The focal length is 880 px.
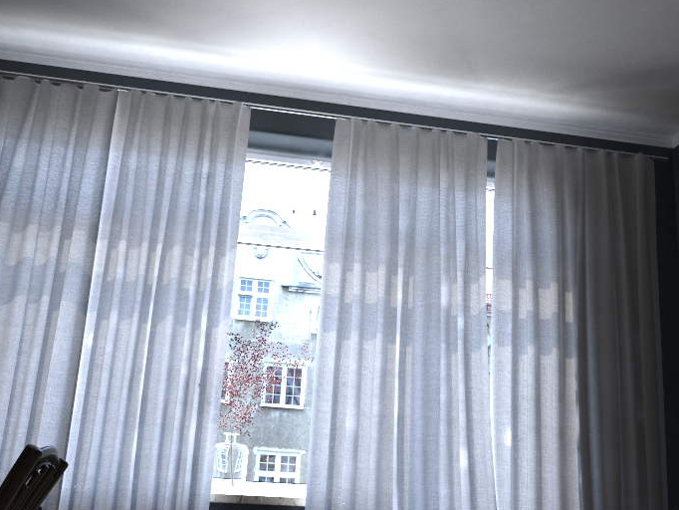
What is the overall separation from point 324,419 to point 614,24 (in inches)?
90.9

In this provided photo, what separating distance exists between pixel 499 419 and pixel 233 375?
1.35m

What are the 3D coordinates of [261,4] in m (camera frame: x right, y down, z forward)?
(-0.36, -1.16, 4.12)

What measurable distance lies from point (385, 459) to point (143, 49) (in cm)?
239

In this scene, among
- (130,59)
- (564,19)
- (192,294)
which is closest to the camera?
(564,19)

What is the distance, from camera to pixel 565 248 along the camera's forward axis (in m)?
4.62

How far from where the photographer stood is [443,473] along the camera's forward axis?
420 centimetres

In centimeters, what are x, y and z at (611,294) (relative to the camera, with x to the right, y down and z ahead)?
(144, 21, 458)

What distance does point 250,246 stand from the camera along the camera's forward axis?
4820 millimetres

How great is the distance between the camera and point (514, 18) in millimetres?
4060

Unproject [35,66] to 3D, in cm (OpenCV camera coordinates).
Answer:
(-158, -98, 471)

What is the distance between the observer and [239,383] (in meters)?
4.60

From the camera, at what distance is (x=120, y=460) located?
401 centimetres

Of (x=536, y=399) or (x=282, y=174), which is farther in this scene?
(x=282, y=174)

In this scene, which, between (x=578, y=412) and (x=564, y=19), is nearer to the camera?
(x=564, y=19)

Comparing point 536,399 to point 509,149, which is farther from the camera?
point 509,149

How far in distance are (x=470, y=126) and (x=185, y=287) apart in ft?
6.13

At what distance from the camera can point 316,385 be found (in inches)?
168

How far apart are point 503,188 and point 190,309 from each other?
1.76 metres

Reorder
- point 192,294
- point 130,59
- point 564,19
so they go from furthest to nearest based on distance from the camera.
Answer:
point 130,59 → point 192,294 → point 564,19

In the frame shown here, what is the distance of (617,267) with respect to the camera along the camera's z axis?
467cm

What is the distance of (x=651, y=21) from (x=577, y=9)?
364 millimetres

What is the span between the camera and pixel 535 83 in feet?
15.2
